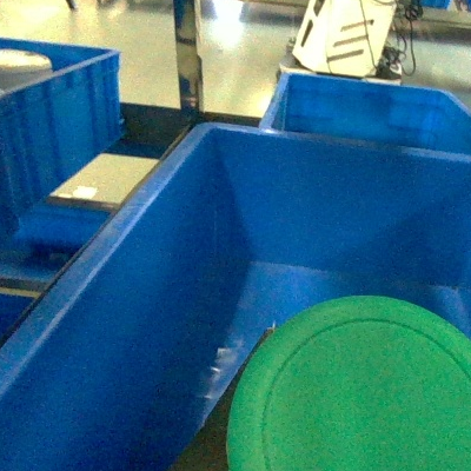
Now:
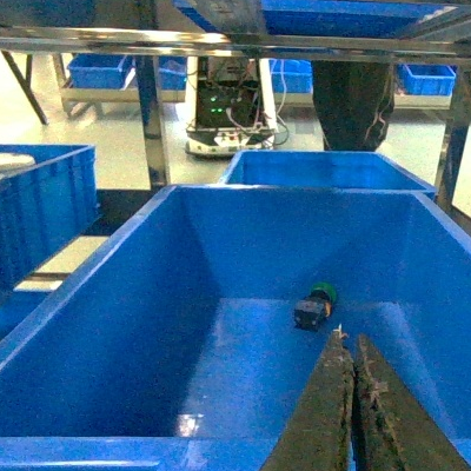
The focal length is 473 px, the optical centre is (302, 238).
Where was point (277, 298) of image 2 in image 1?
[318, 268]
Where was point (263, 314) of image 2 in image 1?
[300, 288]
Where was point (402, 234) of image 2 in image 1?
out of view
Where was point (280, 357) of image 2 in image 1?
hidden
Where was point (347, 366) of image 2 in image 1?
on the gripper
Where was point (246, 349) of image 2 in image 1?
hidden
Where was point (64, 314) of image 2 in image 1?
[48, 350]
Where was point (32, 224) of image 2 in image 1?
[43, 146]
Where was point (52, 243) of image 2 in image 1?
[67, 166]
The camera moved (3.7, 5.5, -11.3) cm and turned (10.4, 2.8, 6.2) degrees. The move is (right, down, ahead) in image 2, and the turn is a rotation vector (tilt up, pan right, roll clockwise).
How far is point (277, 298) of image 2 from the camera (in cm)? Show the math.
Same point in image 1: (318, 268)
Lens distortion: small
Without the rotation = (318, 268) rotated by (-10.4, -2.8, -6.2) degrees = (303, 355)
Parallax in y = 355 − 298 = 57 px
Pixels from centre = 355 − 238 = 117 px
Depth = (focal length × move down − pixels from centre × move ahead) ÷ parallax = (473 × 5.5 − 117 × (-11.3)) ÷ 57 = (2601.5 − (-1322.1)) ÷ 57 = 3923.6 ÷ 57 = 68.8 cm
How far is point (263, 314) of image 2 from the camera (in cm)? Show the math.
Same point in image 1: (300, 288)
Lens distortion: small
Without the rotation = (300, 288) rotated by (-10.4, -2.8, -6.2) degrees = (287, 379)
Parallax in y = 379 − 314 = 65 px
Pixels from centre = 379 − 238 = 141 px
Depth = (focal length × move down − pixels from centre × move ahead) ÷ parallax = (473 × 5.5 − 141 × (-11.3)) ÷ 65 = (2601.5 − (-1593.3)) ÷ 65 = 4194.8 ÷ 65 = 64.5 cm
